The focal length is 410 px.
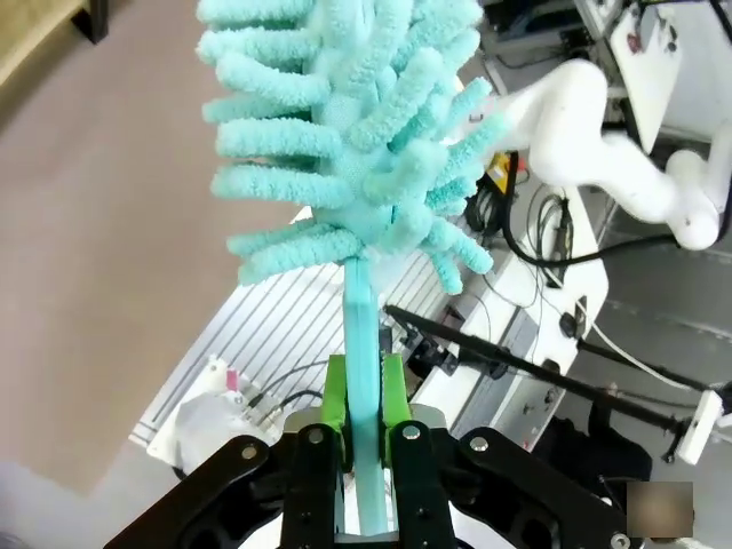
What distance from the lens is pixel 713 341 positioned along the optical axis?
6.416ft

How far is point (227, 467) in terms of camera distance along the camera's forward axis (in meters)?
0.094

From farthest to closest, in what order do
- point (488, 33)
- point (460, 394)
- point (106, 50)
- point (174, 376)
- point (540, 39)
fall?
point (488, 33) > point (540, 39) > point (460, 394) > point (174, 376) > point (106, 50)

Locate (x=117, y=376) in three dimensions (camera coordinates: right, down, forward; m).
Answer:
(-0.361, 0.139, 0.514)

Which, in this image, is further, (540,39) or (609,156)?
(540,39)

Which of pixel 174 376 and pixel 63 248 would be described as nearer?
pixel 63 248

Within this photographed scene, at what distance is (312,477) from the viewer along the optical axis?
0.300ft

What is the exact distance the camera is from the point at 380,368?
0.131m

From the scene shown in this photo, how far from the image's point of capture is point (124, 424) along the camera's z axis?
0.528m

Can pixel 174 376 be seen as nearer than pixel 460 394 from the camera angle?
Yes

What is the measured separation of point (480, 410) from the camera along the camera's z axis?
103.6cm

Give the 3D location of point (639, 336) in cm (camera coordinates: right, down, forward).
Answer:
(182.7, 37.7, 235.9)

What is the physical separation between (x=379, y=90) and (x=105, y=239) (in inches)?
20.17

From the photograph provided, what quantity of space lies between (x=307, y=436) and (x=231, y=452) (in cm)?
2.1

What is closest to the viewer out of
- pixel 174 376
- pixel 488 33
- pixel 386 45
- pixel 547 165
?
pixel 386 45

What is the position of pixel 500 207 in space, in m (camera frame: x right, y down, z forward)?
(0.353, -0.194, 1.057)

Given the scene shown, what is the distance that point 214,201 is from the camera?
1.805ft

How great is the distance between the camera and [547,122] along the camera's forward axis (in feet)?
2.036

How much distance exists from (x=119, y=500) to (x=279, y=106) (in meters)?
1.701

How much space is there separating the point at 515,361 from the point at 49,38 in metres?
0.787

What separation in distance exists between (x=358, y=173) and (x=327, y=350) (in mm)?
801

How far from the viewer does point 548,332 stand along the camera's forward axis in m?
1.178

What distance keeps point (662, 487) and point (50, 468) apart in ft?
6.377
